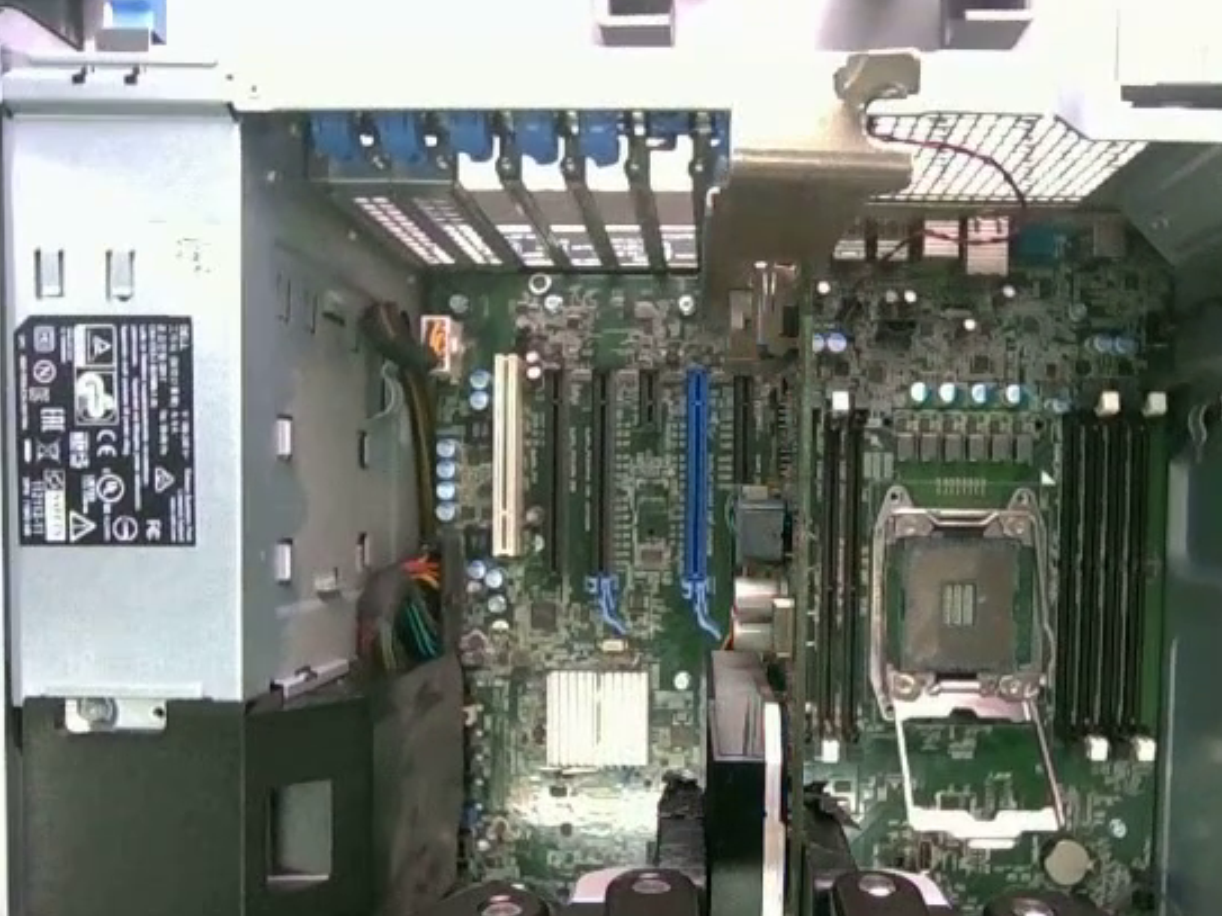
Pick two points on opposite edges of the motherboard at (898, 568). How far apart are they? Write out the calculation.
Real size ≈ 30.4 cm
Edge pixels: (467, 562), (1162, 572)
Size in the image = √((1162 - 467)² + (572 - 562)²) = 695 px
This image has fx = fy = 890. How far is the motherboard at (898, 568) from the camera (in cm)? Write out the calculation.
Depth = focal length × real size / size in the image = 890 × 30.4 / 695 = 38.9 cm
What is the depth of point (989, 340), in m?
0.385
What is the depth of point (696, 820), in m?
0.136
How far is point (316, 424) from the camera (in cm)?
29.3
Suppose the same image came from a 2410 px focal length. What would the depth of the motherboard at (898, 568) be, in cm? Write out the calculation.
Depth = focal length × real size / size in the image = 2410 × 30.4 / 695 = 105.4 cm
